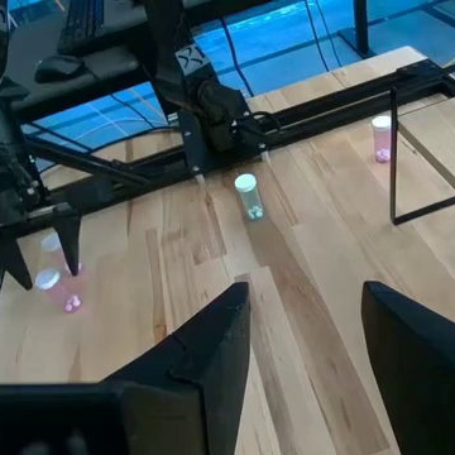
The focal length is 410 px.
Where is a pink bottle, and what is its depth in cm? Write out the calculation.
Location: (58, 288)
Edges: (38, 275), (81, 303)
Apparent size = √((81 - 38)² + (303 - 275)²) = 51 px
True size ≈ 6.3 cm
Distance from the camera = focal length × true size / apparent size = 410 × 6.3 / 51 = 50.6 cm
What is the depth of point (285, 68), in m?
2.629
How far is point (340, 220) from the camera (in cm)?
51.4
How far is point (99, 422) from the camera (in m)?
0.035
